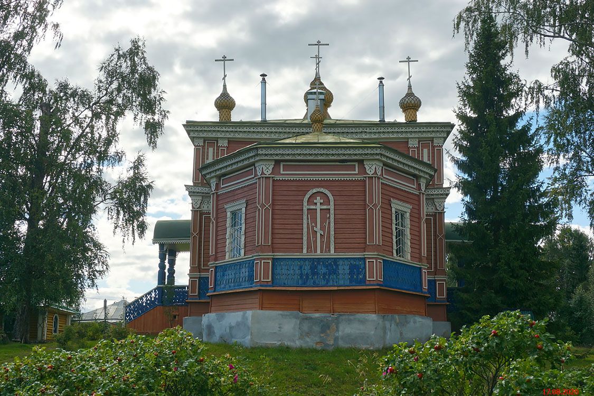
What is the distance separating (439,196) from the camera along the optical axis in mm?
21000

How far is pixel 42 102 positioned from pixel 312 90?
9336 millimetres

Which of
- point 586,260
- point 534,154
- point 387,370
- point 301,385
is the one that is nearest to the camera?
point 387,370

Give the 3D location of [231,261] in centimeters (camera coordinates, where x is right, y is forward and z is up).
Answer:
(-171, 1689, -165)

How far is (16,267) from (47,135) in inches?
158

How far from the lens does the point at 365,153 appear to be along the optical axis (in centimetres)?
1644

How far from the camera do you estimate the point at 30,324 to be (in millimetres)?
26578

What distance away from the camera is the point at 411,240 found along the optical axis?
1738 cm

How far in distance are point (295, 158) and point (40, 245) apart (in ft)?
25.4

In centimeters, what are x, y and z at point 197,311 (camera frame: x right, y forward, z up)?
(-305, 1986, -348)

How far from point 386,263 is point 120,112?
1059 centimetres

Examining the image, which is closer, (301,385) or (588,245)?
(301,385)

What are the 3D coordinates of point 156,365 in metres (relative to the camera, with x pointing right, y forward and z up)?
(-1.71, 7.87, -2.04)

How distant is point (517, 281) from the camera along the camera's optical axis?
17.4 m

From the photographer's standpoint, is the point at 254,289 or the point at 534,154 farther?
the point at 534,154

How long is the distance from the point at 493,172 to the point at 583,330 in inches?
293

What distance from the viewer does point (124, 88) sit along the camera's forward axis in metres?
21.9

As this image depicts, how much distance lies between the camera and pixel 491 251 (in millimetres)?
18203

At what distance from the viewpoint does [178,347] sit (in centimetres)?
816

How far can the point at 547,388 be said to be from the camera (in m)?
5.89

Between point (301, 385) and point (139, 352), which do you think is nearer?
point (139, 352)

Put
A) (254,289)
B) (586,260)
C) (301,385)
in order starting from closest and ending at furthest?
1. (301,385)
2. (254,289)
3. (586,260)

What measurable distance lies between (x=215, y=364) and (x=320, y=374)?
475 centimetres
